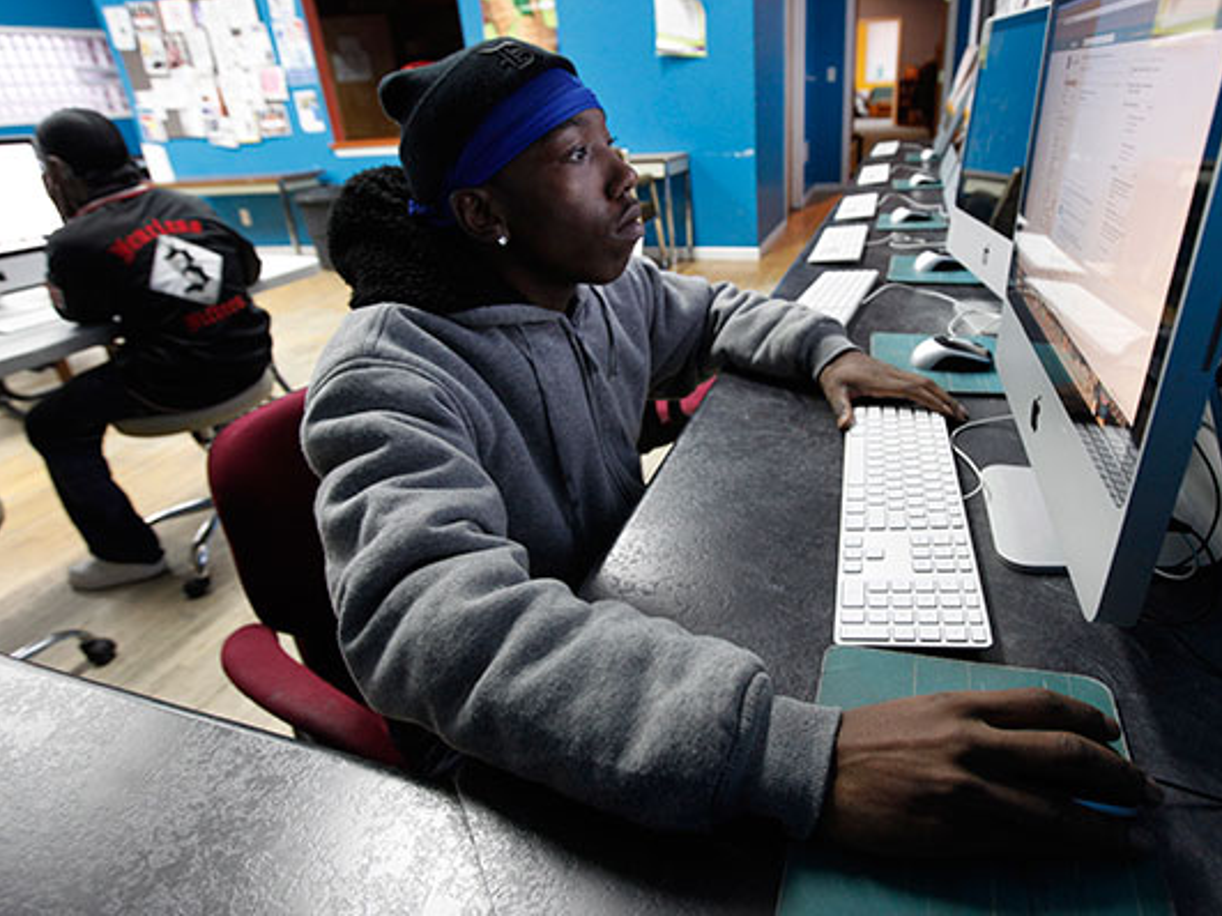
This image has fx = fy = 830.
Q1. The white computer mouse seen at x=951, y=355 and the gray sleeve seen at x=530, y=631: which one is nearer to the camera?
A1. the gray sleeve

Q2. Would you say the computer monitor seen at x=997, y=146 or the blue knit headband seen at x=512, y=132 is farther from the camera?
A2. the computer monitor

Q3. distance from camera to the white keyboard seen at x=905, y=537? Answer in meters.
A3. 0.786 meters

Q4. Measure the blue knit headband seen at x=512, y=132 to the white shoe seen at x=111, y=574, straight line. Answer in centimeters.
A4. 173.2 centimeters

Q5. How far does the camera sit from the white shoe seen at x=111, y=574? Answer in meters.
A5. 2.026 meters

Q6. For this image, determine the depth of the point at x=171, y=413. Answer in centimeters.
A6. 198.8 centimeters

